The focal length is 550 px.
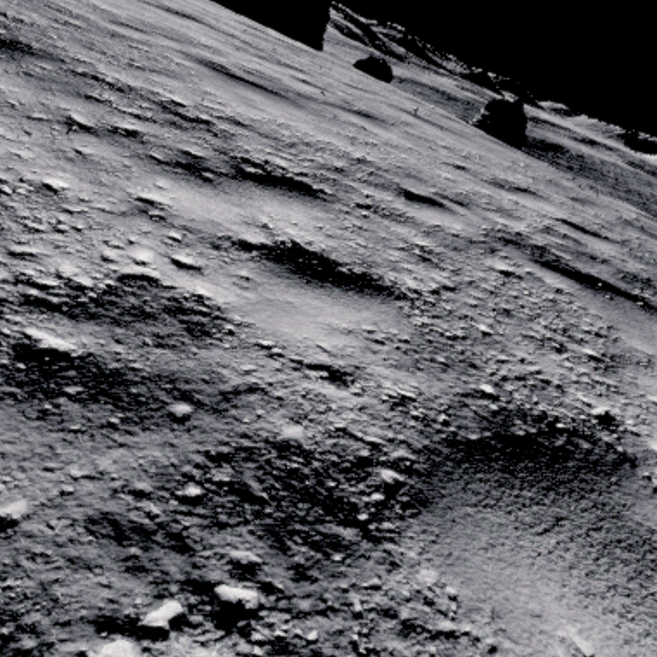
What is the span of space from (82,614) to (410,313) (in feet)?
5.43

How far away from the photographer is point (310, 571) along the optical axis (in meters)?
1.15

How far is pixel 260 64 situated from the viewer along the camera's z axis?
7.15 metres

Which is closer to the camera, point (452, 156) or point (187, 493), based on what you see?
point (187, 493)

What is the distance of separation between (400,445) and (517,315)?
145 centimetres

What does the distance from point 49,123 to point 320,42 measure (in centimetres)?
2882

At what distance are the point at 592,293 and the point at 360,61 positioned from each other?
637 inches

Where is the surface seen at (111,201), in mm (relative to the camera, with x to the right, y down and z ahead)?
(-862, -517, 2247)

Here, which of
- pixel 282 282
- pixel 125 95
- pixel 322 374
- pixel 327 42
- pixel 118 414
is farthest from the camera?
pixel 327 42

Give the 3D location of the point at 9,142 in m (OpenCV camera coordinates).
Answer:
(-1.34, -0.79, 2.38)

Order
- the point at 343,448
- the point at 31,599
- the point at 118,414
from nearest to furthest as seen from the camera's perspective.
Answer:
1. the point at 31,599
2. the point at 118,414
3. the point at 343,448

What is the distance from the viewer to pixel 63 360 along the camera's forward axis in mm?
1414

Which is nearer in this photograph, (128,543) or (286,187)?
(128,543)

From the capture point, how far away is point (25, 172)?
2.20 metres

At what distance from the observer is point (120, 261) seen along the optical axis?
1888 mm

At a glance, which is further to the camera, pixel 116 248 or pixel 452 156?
pixel 452 156

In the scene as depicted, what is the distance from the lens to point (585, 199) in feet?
24.9

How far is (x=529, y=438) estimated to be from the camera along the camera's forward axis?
1834 millimetres

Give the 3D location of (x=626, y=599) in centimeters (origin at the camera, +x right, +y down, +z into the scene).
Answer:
(74, 67, 137)

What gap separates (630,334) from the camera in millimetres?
3114

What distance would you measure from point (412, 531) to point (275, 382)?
0.56 metres

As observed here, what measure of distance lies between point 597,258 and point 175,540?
14.4 ft

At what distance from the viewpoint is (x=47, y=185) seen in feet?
7.12
